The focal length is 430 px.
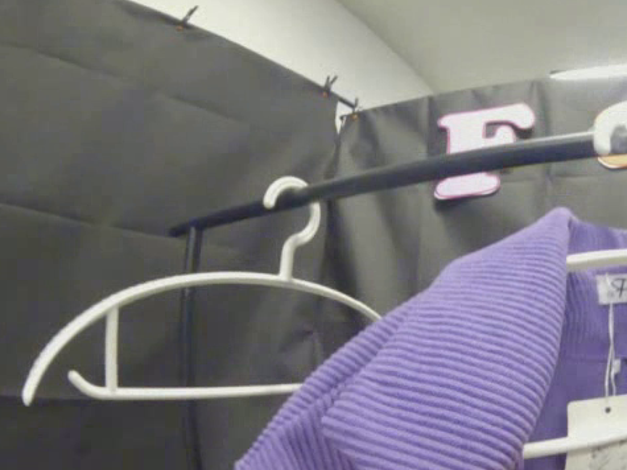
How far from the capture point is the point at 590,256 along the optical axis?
17.6cm

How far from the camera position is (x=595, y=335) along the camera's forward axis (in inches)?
6.80

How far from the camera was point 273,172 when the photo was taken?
1.27 m

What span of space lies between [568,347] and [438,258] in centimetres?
87.2

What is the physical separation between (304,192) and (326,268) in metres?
0.92

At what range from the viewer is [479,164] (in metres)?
0.25

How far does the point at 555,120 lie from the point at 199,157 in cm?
95.2

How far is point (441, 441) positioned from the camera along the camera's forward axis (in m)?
0.10

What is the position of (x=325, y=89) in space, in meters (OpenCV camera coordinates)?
(0.015, -0.639, 1.558)

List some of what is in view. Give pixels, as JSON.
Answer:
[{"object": "bare hanger", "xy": [180, 280]}]

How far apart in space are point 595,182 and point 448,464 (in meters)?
0.95

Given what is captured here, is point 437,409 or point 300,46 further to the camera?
point 300,46

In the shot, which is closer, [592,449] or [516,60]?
[592,449]

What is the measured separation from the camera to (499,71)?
2.59m

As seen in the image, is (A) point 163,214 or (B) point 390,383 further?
(A) point 163,214

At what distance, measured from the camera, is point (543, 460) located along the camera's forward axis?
15.6cm

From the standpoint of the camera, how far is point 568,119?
0.92 metres

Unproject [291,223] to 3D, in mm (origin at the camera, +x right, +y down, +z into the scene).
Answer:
(-68, -38, 1246)
